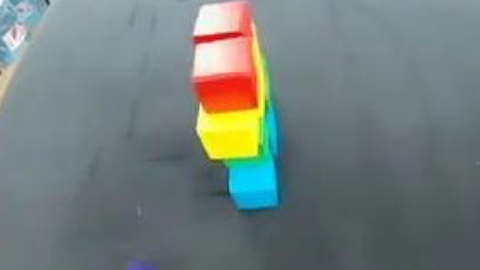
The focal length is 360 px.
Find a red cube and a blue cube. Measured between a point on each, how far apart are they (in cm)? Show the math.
Red cube: at (226, 67), depth ≈ 18.4 cm
Blue cube: at (252, 181), depth ≈ 24.7 cm
Difference in the image plane ≈ 6.3 cm
Depth difference = 24.7 - 18.4 = 6.3 cm
Total distance = √(difference in the image plane² + depth difference²) = √(6.3² + 6.3²) = 8.9 cm
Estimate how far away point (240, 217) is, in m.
0.268
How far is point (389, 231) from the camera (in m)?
0.247
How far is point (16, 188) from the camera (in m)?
0.310
